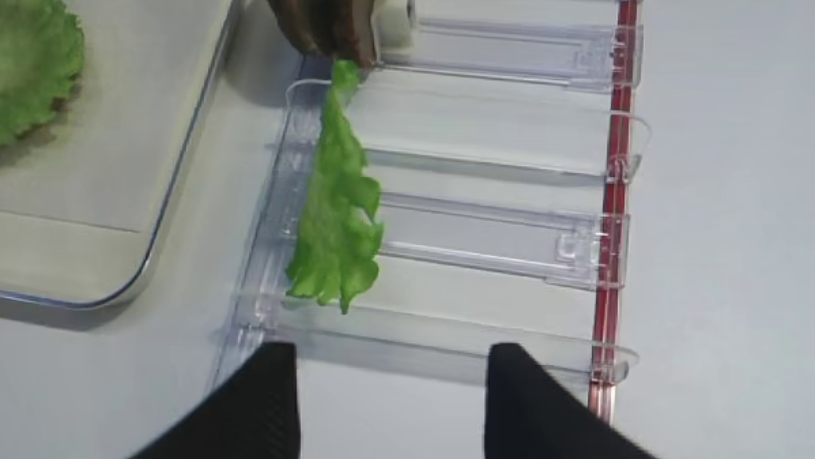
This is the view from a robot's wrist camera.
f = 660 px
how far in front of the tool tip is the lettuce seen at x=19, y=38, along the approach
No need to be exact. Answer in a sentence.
To be level with the lettuce seen at x=19, y=38, the gripper must still advance 30 centimetres.

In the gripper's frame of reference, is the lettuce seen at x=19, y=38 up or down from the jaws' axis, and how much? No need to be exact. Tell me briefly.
It's 3 centimetres up.

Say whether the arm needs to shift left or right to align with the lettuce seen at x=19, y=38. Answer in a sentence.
To line up with the lettuce seen at x=19, y=38, the gripper must shift left.

